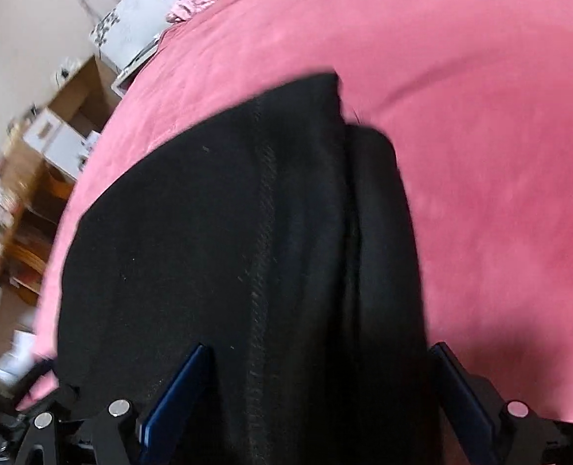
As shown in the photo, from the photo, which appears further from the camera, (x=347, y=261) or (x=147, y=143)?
(x=147, y=143)

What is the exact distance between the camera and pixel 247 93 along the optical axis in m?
0.262

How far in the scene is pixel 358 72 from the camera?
0.199 m

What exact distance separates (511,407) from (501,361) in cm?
3.2

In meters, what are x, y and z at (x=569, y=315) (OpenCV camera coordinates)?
(0.107, 0.028, 0.073)

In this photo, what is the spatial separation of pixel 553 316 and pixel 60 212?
1819 mm

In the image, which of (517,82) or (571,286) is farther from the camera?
(517,82)

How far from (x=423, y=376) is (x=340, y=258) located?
0.060 metres

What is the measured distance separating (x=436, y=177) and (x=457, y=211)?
0.84 inches

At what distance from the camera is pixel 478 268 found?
102 millimetres

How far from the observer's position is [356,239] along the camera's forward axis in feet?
0.433

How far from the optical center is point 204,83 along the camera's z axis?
34.1 cm

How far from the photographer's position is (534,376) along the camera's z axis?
7.1 cm

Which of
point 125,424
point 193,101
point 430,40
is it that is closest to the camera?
point 125,424

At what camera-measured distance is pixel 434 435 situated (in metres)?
0.082

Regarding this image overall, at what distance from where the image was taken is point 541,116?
0.376 feet

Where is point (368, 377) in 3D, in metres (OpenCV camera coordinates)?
(0.031, 0.055, 0.103)

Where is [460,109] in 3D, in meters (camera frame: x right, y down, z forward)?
(0.097, -0.075, 0.143)

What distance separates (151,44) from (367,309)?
1.885 m

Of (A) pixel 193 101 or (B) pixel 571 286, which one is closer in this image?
(B) pixel 571 286

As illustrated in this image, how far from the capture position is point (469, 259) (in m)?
0.106

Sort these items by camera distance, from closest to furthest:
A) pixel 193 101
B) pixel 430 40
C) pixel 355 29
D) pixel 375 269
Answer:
pixel 375 269, pixel 430 40, pixel 355 29, pixel 193 101

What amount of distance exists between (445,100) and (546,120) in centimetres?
6.3
